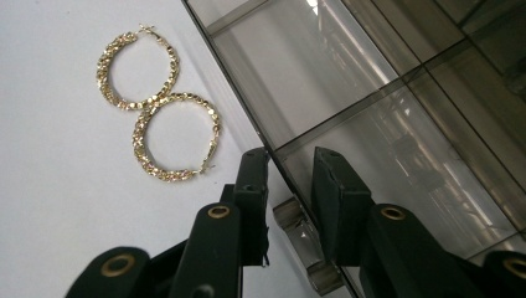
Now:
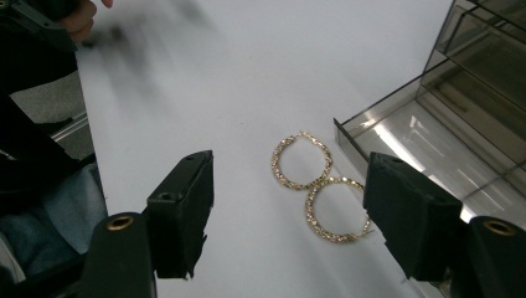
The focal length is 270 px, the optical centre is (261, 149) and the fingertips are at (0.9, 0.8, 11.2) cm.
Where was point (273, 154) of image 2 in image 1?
[103, 58]
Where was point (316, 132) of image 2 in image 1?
[165, 26]
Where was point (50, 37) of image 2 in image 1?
out of view
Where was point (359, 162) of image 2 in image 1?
[212, 71]
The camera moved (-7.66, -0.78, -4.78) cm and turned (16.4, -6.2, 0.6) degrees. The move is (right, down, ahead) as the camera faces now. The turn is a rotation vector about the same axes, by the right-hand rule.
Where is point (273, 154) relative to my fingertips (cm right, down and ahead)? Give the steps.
Same point in image 1: (103, 58)
Lens distortion: small
Corrected for the turn = (103, 58) rotated by (-16.4, 6.2, -0.6) degrees = (146, 142)
Parallax in x = 146 - 273 = -127 px
Pixels from centre = 146 - 261 = -115 px
Depth = (focal length · move right - pixels from centre · move ahead) / parallax = (270 · (-7.66) - (-115) · (-4.78)) / (-127) = (-2068.2 - 549.7) / (-127) = -2617.9 / (-127) = 20.6 cm
Right of the camera = (x - centre x) · depth / focal length = (273 - 261) · 20.6 / 270 = 0.9 cm
Down from the camera = (y - centre y) · depth / focal length = (154 - 149) · 20.6 / 270 = 0.4 cm
Offset = (right, down, depth) - fingertips = (0.9, 0.4, 20.6) - (0.9, 0.8, 11.2) = (0.0, -0.4, 9.4) cm
Between the fingers? no
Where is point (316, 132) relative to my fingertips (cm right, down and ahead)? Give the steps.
Same point in image 1: (165, 26)
Lens distortion: small
Corrected for the turn = (165, 26) rotated by (-16.4, 6.2, -0.6) degrees = (202, 114)
Parallax in x = 202 - 316 = -114 px
Pixels from centre = 202 - 261 = -59 px
Depth = (focal length · move right - pixels from centre · move ahead) / parallax = (270 · (-7.66) - (-59) · (-4.78)) / (-114) = (-2068.2 - 282.02) / (-114) = -2350.22 / (-114) = 20.6 cm
Right of the camera = (x - centre x) · depth / focal length = (316 - 261) · 20.6 / 270 = 4.2 cm
Down from the camera = (y - centre y) · depth / focal length = (132 - 149) · 20.6 / 270 = -1.3 cm
Offset = (right, down, depth) - fingertips = (4.2, -1.3, 20.6) - (0.9, 0.8, 11.2) = (3.3, -2.1, 9.4) cm
Between the fingers? no
